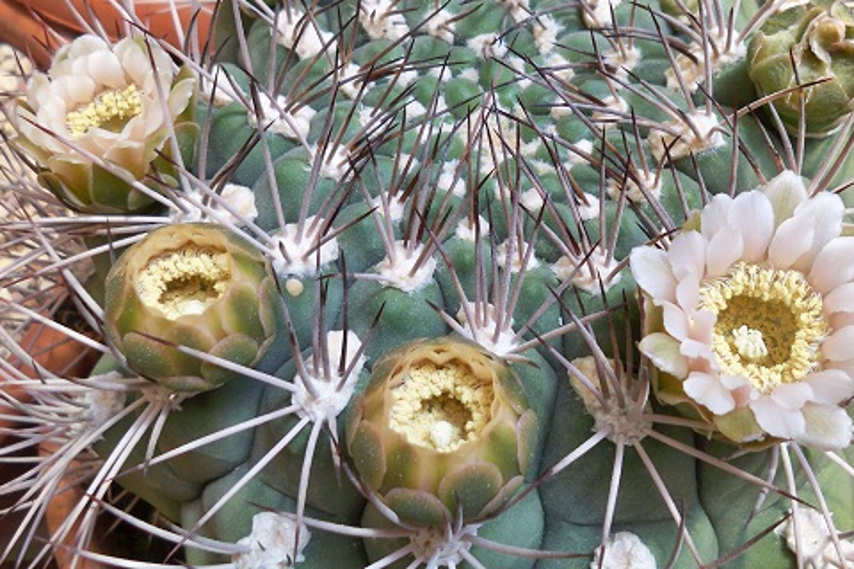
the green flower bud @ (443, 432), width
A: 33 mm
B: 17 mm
A: 33 mm
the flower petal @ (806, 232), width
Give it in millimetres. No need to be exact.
8 mm.
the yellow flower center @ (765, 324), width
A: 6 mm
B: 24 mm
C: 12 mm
B: 24 mm
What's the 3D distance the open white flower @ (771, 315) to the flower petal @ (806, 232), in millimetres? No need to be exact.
18 mm.
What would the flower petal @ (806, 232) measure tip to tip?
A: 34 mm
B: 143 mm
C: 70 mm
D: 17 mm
D: 17 mm
